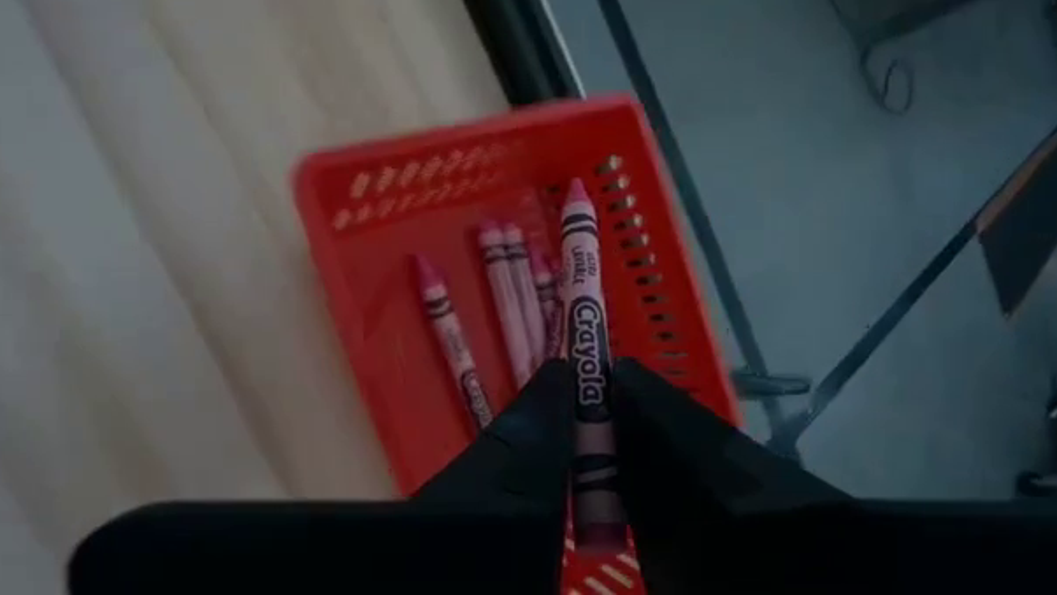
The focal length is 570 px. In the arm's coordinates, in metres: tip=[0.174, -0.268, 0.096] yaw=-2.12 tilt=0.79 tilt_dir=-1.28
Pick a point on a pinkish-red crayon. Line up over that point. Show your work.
Pinkish-red crayon: at (580, 306)
Spot straight below the gripper: (396, 384)
Gap right in the picture: about -0.003 m
Gap up in the picture: about 0.013 m
Picture right, in the arm's axes = (cos(yaw), sin(yaw)) = (cos(-2.12), sin(-2.12)) = (-0.522, -0.853)
Picture up, in the arm's axes = (-sin(yaw), cos(yaw)) = (0.853, -0.522)
Move = gap right * picture right + gap up * picture up = -0.003 * (-0.522, -0.853) + 0.013 * (0.853, -0.522) = (0.013, -0.004) m
New position = tip + move = (0.174, -0.268) + (0.013, -0.004) = (0.187, -0.272) m
Distance to move = sqrt(0.013^2 + (-0.004)^2) = 0.014 m
Lined up already (within 0.02 m)? 0.014 < 0.02, so yes
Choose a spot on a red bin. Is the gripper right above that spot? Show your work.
Red bin: at (360, 264)
Spot straight below the gripper: (396, 384)
Gap right in the picture: about -0.015 m
Gap up in the picture: about 0.040 m
Picture right, in the arm's axes = (cos(yaw), sin(yaw)) = (cos(-2.12), sin(-2.12)) = (-0.522, -0.853)
Picture up, in the arm's axes = (-sin(yaw), cos(yaw)) = (0.853, -0.522)
Move = gap right * picture right + gap up * picture up = -0.015 * (-0.522, -0.853) + 0.040 * (0.853, -0.522) = (0.042, -0.008) m
New position = tip + move = (0.174, -0.268) + (0.042, -0.008) = (0.216, -0.276) m
Distance to move = sqrt(0.042^2 + (-0.008)^2) = 0.043 m
Lined up (within 0.02 m)? 0.043 >= 0.02, so no
